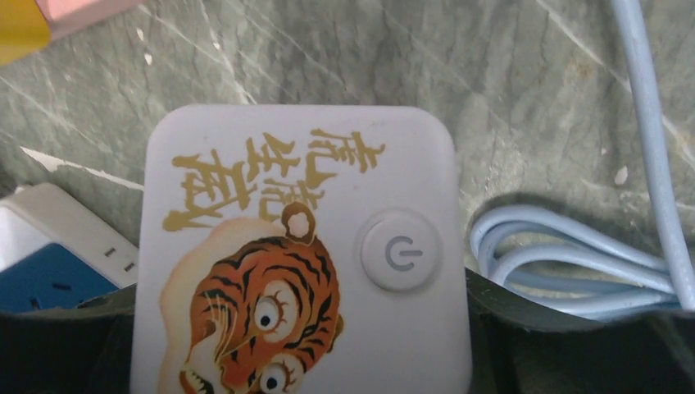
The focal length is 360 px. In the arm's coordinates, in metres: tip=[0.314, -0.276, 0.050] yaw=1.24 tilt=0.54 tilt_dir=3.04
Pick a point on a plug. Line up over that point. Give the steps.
Plug: at (52, 281)
Going straight down, the gripper lands at: (344, 207)
Error right in the image ~ -0.132 m
Error up in the image ~ -0.026 m
Image right, in the arm's axes = (cos(yaw), sin(yaw)) = (cos(1.24), sin(1.24)) = (0.325, 0.946)
Image up, in the arm's axes = (-sin(yaw), cos(yaw)) = (-0.946, 0.325)
Move = error right * image right + error up * image up = -0.132 * (0.325, 0.946) + (-0.026) * (-0.946, 0.325) = (-0.018, -0.133) m
Target = tip + move = (0.314, -0.276) + (-0.018, -0.133) = (0.296, -0.409) m
Length of the move = sqrt((-0.018)**2 + (-0.133)**2) = 0.134 m
Lined up to begin with (within 0.02 m)? 0.134 >= 0.02, so no
